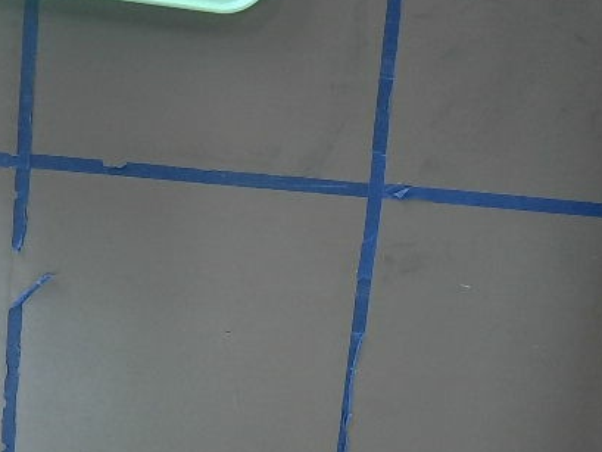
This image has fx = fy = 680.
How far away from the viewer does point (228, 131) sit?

46.5 cm

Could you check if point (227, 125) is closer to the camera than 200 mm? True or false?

false

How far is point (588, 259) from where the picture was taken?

49.5 cm

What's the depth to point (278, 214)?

47.4 cm

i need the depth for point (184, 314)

47.5 cm

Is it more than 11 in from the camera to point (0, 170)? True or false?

true

